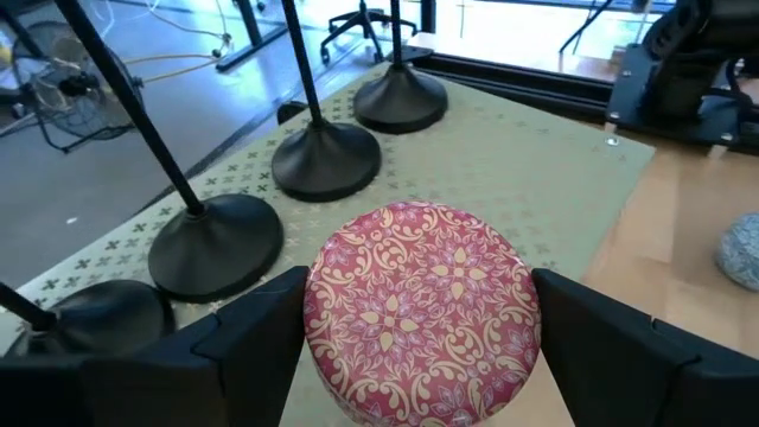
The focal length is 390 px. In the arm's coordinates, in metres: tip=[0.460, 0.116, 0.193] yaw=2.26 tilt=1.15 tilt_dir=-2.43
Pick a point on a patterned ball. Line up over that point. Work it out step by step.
Patterned ball: pixel (418, 301)
Where the gripper would land: (418, 284)
Gap right in the picture ≈ -0.001 m
Gap up in the picture ≈ -0.011 m
Picture right, in the arm's axes = (cos(yaw), sin(yaw)) = (cos(2.26), sin(2.26)) = (-0.636, 0.772)
Picture up, in the arm's axes = (-sin(yaw), cos(yaw)) = (-0.772, -0.636)
Move = gap right * picture right + gap up * picture up = -0.001 * (-0.636, 0.772) + (-0.011) * (-0.772, -0.636) = (0.009, 0.006) m
New position = tip + move = (0.460, 0.116) + (0.009, 0.006) = (0.469, 0.122) m
Distance to move = sqrt(0.009^2 + 0.006^2) = 0.011 m
Lined up to begin with (within 0.02 m)? 0.011 < 0.02, so yes
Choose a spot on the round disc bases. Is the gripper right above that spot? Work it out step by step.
Round disc bases: pixel (216, 242)
Where the gripper would land: (418, 284)
Gap right in the picture ≈ -0.092 m
Gap up in the picture ≈ 0.056 m
Picture right, in the arm's axes = (cos(yaw), sin(yaw)) = (cos(2.26), sin(2.26)) = (-0.636, 0.772)
Picture up, in the arm's axes = (-sin(yaw), cos(yaw)) = (-0.772, -0.636)
Move = gap right * picture right + gap up * picture up = -0.092 * (-0.636, 0.772) + 0.056 * (-0.772, -0.636) = (0.015, -0.107) m
New position = tip + move = (0.460, 0.116) + (0.015, -0.107) = (0.475, 0.009) m
Distance to move = sqrt(0.015^2 + (-0.107)^2) = 0.108 m
Lined up (within 0.02 m)? 0.108 >= 0.02, so no
